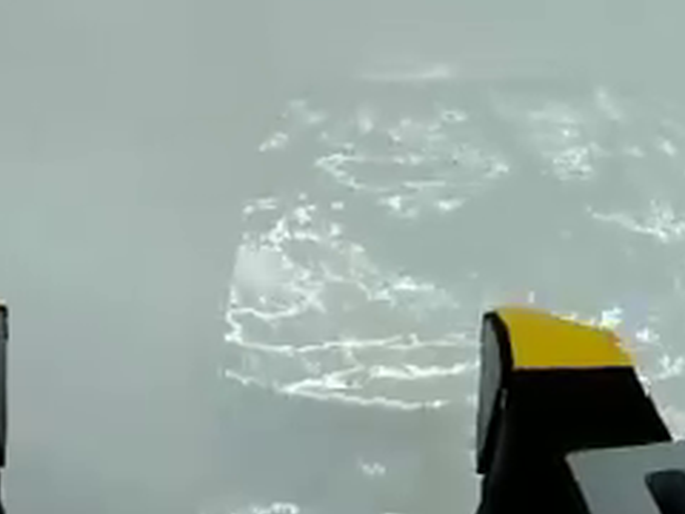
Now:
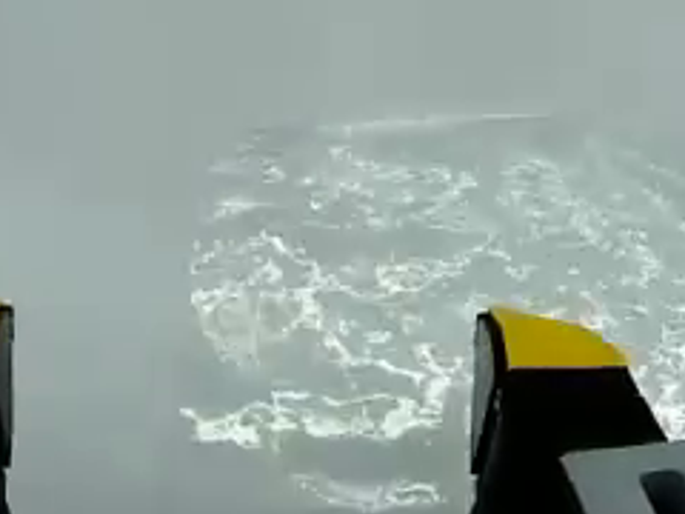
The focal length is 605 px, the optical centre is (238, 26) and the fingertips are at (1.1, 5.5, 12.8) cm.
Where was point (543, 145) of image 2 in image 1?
[565, 125]
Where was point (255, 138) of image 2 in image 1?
[289, 116]
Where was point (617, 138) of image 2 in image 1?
[635, 119]
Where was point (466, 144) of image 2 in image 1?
[493, 123]
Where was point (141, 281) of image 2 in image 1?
[171, 263]
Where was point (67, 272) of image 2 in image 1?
[95, 257]
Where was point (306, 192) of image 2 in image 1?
[343, 168]
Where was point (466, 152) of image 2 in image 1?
[493, 131]
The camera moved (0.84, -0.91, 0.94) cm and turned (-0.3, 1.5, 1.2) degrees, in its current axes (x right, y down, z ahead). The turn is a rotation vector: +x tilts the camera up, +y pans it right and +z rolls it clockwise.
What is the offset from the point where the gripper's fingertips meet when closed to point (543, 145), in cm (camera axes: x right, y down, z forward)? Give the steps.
Same point in image 1: (565, 125)
Lens distortion: too large to triangulate
Depth by eye ≈ 18.9 cm
Right of the camera ≈ 10.6 cm
Down from the camera ≈ 4.2 cm
Offset = (right, down, depth) - fingertips = (10.6, 4.2, 18.9) - (1.1, 5.5, 12.8) = (9.5, -1.3, 6.1) cm
If I closed now, would that point be between the fingertips? no
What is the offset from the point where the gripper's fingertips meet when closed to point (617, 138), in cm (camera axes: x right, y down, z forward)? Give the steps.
Same point in image 1: (635, 119)
Lens distortion: too large to triangulate
Depth by eye ≈ 18.2 cm
Right of the camera ≈ 13.5 cm
Down from the camera ≈ 4.0 cm
Offset = (right, down, depth) - fingertips = (13.5, 4.0, 18.2) - (1.1, 5.5, 12.8) = (12.4, -1.5, 5.4) cm
If I closed now, would that point be between the fingertips? no
